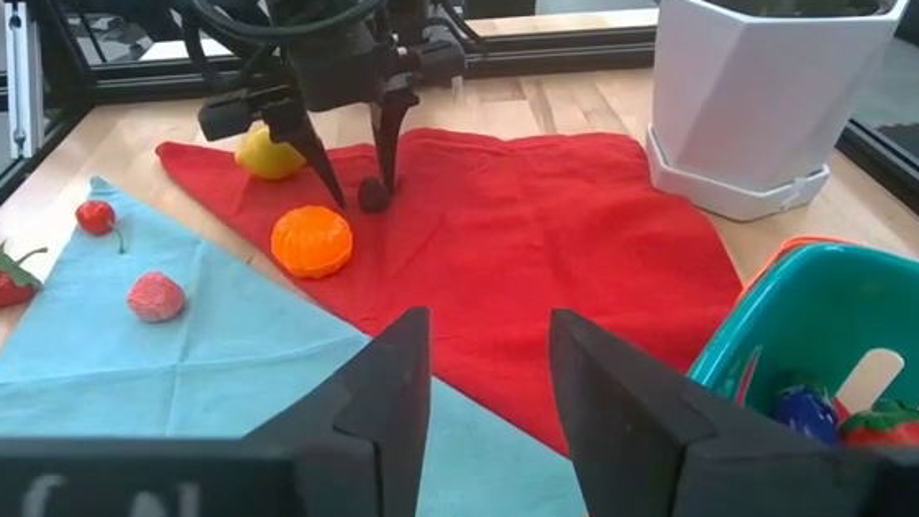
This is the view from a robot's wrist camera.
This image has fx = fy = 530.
If this shot were displayed unmirrored, unlike a selfie preview, is the lemon on the right or left of the red strawberry at pixel (5, 284)? Right
Suppose the lemon moved straight down the image without any sideways drift. Would it end up in the right half of the frame? No
If the camera panned left, would the red strawberry at pixel (5, 284)'s distance from the centre of the view grow? No
